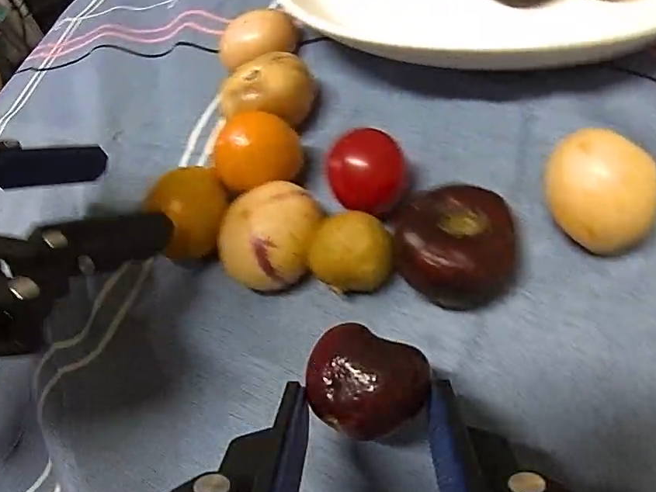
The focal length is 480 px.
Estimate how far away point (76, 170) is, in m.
0.184
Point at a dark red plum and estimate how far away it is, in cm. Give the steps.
Position in the image: (368, 382)
Edge pixels: (308, 361), (421, 409)
Apparent size = √((421 − 308)² + (409 − 361)²) = 123 px
True size ≈ 3.1 cm
Distance from the camera = focal length × true size ÷ apparent size = 480 × 3.1 ÷ 123 = 12.1 cm
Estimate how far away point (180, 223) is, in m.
0.173
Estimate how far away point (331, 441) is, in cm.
14.2
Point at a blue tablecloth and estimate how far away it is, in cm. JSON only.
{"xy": [650, 467], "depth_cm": 11.1}
